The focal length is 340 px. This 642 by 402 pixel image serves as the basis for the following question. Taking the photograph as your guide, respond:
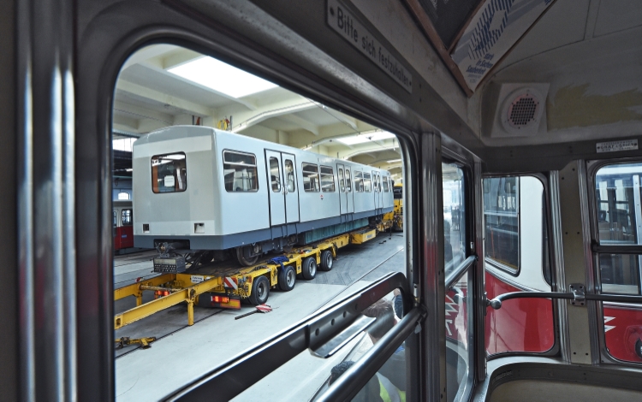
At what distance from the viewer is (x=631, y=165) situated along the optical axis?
2.63m

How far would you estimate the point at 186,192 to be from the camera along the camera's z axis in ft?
19.1

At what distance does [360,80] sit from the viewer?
0.87m

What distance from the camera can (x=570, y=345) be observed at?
2635mm

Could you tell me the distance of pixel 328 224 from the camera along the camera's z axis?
8.93m

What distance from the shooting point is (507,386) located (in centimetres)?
266

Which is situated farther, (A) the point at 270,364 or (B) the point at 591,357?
(B) the point at 591,357

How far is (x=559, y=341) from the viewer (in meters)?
2.71

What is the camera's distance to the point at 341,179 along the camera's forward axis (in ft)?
32.7

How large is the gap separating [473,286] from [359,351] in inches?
36.7

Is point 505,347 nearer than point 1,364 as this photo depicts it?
No

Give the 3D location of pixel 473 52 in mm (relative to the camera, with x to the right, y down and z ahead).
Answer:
(706, -686, 1559)

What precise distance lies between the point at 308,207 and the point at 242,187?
2242 millimetres

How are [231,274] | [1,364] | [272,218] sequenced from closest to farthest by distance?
[1,364] → [231,274] → [272,218]

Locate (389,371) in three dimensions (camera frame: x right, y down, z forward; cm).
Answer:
(37, 91, 180)

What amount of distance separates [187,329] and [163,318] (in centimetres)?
92

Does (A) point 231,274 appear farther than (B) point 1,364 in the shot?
Yes

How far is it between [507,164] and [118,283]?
22.7 feet

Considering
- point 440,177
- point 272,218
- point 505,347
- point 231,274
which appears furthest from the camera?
point 272,218

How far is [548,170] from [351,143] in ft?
36.1

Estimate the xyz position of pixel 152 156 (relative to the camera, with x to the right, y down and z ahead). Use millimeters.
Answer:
(-2992, -784, 6000)

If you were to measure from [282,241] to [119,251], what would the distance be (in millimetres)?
6257

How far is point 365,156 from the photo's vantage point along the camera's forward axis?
1873cm
